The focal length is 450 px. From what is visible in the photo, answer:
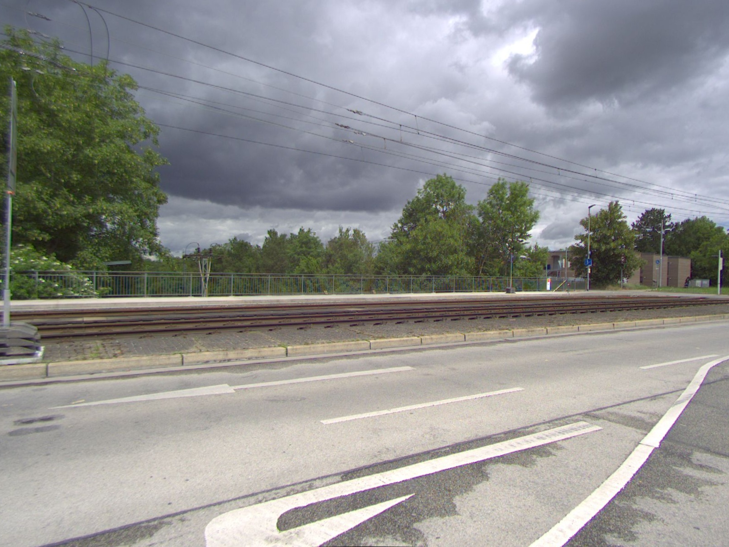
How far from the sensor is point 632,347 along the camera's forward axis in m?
9.59

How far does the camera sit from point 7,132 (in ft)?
22.0

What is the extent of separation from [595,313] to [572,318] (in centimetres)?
261

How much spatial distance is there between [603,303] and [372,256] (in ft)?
118

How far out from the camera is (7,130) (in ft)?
22.0

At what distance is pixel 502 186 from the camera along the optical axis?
128 ft

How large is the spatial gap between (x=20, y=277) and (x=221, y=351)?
1621 centimetres

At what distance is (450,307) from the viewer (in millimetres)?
16432

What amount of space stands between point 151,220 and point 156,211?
3574 mm

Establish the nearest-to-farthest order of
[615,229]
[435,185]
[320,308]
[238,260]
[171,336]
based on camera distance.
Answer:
[171,336], [320,308], [435,185], [615,229], [238,260]

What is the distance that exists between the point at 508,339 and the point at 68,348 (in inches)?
344

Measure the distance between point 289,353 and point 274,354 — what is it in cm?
28

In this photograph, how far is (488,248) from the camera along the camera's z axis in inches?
1648

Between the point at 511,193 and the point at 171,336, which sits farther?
the point at 511,193

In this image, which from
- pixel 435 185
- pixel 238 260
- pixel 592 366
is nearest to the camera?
pixel 592 366

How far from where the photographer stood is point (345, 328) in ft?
34.8

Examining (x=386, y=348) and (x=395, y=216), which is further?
(x=395, y=216)

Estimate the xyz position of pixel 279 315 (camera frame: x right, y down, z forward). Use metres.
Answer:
(-2.40, 1.14, 12.77)

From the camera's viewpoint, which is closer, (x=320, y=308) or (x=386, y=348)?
(x=386, y=348)

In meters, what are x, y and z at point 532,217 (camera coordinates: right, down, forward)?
(14.47, -4.64, 38.51)

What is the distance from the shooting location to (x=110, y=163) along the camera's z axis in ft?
73.4

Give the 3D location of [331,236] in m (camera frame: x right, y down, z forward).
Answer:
(-4.87, -5.19, 65.87)

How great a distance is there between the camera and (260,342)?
853cm
